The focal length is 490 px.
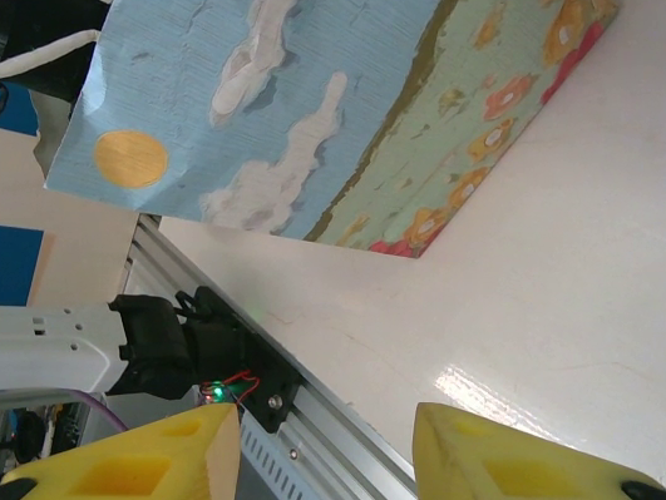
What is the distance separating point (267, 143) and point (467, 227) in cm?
19.0

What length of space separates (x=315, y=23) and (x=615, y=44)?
0.703 feet

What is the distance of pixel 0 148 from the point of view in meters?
0.579

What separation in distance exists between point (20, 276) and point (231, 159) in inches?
22.87

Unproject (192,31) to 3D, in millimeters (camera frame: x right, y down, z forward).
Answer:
(-52, -80, 179)

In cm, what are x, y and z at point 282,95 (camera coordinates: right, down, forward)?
(-2.2, -6.7, 21.4)

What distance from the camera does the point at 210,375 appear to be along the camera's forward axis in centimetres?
48.2

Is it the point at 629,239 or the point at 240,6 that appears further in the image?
the point at 629,239

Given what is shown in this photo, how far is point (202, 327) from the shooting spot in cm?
48.7

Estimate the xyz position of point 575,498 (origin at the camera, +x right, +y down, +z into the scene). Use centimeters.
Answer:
(3.0, 3.1, 6.2)

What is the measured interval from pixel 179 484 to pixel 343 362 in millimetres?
379

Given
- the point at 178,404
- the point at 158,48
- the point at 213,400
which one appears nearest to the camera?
the point at 158,48

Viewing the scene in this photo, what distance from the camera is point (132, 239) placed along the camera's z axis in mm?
743

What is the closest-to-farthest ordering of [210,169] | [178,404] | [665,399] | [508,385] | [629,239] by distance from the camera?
[210,169] < [665,399] < [629,239] < [508,385] < [178,404]

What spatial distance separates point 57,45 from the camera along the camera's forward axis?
0.642 ft

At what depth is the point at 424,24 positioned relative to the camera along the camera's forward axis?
0.224 meters

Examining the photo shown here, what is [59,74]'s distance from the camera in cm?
20.7

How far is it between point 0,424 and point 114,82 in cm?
114.1

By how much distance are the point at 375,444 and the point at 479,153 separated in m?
0.242

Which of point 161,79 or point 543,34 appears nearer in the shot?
point 161,79

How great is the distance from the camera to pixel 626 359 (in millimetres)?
286

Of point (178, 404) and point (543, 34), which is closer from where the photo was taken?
point (543, 34)

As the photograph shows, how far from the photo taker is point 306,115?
22.7cm
